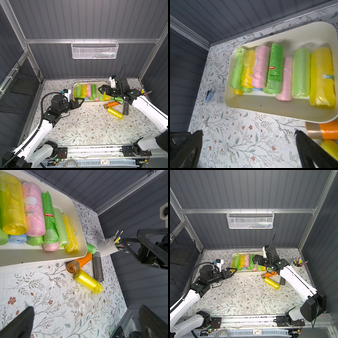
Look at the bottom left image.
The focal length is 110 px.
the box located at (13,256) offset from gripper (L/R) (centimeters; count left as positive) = +19.2
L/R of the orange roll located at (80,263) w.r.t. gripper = left
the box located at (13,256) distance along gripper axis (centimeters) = 18.3
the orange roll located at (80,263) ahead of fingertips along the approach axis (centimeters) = 29.5
